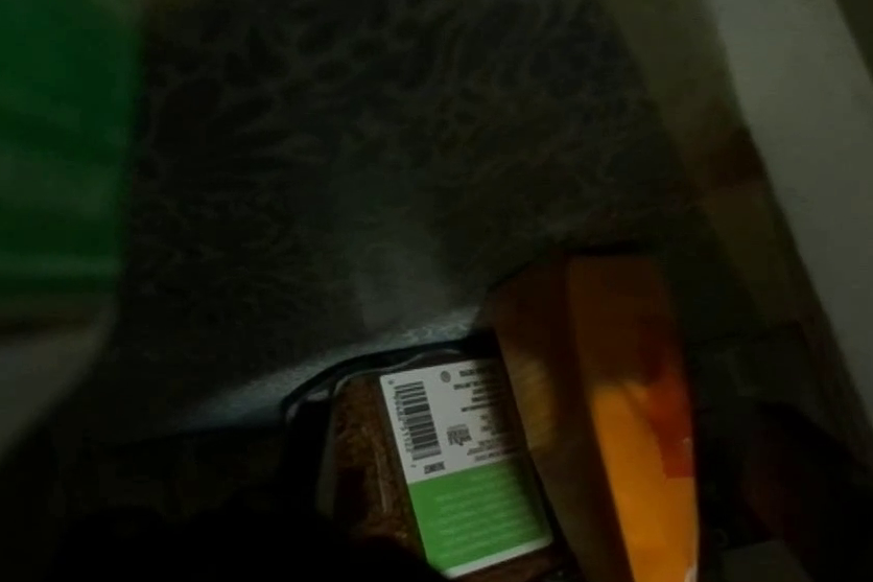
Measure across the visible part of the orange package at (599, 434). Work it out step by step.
Actual size ≈ 4.4 cm
Opposite edges: (532, 454), (689, 409)
Apparent size = sqrt((689 - 532)^2 + (454 - 409)^2) = 163 px
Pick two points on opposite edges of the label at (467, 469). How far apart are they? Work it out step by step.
Actual size ≈ 6.8 cm
Opposite edges: (437, 365), (494, 564)
Apparent size = sqrt((494 - 437)^2 + (564 - 365)^2) = 207 px
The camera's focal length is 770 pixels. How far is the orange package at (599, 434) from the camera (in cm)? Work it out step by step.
Depth = focal length * actual size / apparent size = 770 * 4.4 / 163 = 20.8 cm
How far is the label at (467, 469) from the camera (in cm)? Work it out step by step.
Depth = focal length * actual size / apparent size = 770 * 6.8 / 207 = 25.3 cm
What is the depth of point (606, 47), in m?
0.11
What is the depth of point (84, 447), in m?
0.28
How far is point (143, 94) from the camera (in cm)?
8.8
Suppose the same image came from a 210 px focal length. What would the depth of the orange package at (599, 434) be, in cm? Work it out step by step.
Depth = focal length * actual size / apparent size = 210 * 4.4 / 163 = 5.7 cm
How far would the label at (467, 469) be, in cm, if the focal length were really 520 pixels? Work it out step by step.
Depth = focal length * actual size / apparent size = 520 * 6.8 / 207 = 17.1 cm
